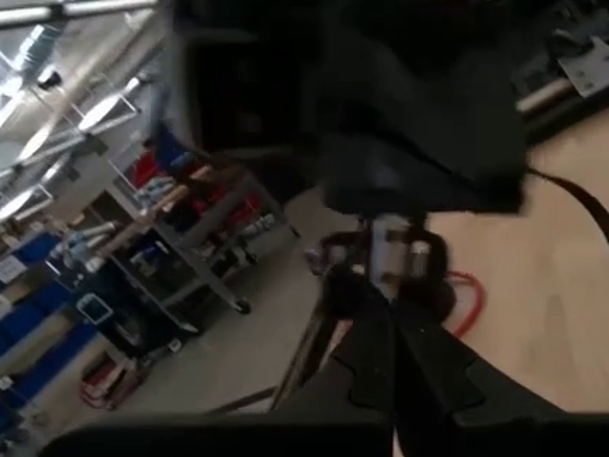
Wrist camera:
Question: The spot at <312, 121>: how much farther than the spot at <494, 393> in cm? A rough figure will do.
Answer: 10 cm

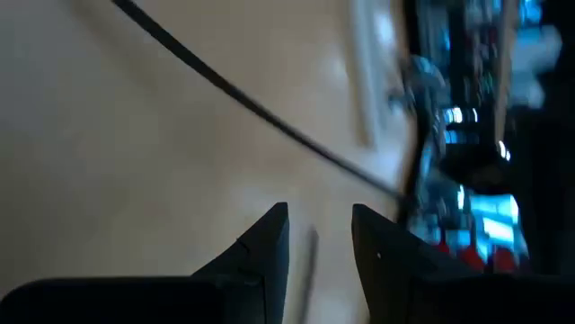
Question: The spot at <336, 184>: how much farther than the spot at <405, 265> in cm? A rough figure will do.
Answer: 19 cm

